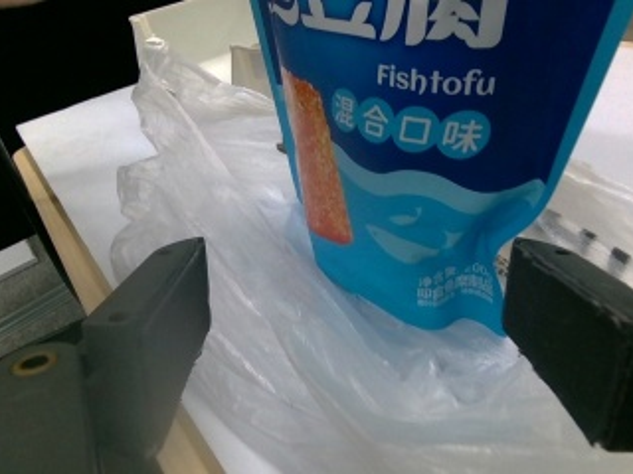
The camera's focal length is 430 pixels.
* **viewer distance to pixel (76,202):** 34.7cm
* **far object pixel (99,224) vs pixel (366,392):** pixel (99,224)
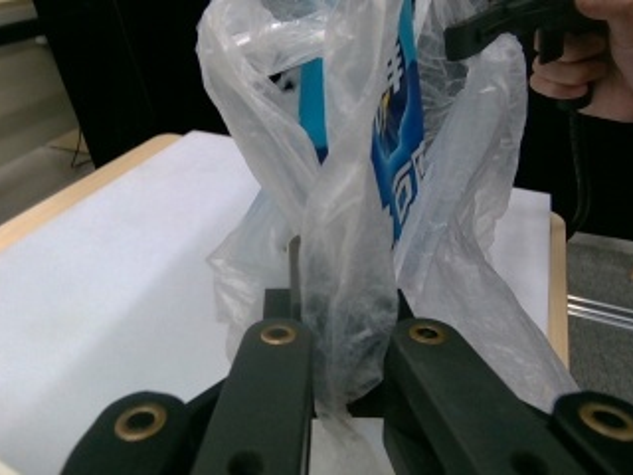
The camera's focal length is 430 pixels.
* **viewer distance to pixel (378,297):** 8.8cm
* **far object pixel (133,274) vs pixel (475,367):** pixel (133,274)
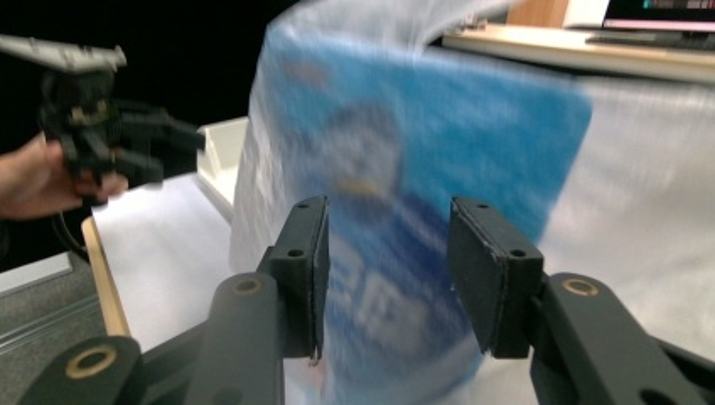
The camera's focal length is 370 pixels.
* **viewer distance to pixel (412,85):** 15.2cm
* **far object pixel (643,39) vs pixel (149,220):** pixel (643,39)
